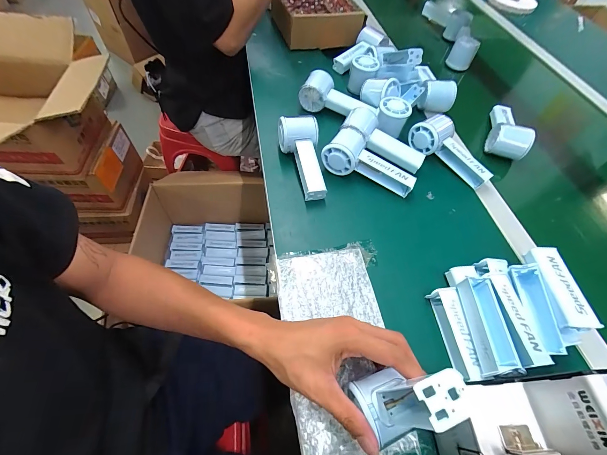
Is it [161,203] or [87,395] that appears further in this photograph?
[161,203]

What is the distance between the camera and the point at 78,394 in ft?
0.880

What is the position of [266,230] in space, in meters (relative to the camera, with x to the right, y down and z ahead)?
(-0.136, 0.010, 1.021)

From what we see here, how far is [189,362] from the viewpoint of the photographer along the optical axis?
44.4 centimetres

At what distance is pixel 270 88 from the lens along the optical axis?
701 mm

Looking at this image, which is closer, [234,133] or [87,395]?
[87,395]

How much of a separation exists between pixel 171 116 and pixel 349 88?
53.2 centimetres

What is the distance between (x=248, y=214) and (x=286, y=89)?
43.4cm

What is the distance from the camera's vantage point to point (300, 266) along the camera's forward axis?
374 mm

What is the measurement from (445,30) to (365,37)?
1.085 ft

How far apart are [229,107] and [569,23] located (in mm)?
1155

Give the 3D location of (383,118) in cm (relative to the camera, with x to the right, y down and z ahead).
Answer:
(14.3, -19.5, 50.0)

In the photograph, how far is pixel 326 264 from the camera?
0.376 m

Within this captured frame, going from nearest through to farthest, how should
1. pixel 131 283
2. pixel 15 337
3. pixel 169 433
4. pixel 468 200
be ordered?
pixel 15 337, pixel 131 283, pixel 169 433, pixel 468 200

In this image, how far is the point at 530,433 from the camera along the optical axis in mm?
221

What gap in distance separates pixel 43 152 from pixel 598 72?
167.1 cm

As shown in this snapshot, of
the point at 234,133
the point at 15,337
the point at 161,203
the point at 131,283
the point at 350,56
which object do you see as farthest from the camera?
the point at 161,203

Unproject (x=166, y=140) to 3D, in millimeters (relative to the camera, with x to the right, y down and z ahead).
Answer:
(-476, -303, 969)

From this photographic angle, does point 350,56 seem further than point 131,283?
Yes

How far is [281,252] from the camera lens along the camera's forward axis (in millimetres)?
386

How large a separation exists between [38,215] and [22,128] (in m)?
0.463

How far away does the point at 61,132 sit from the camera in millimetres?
621

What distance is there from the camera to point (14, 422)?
0.671 feet
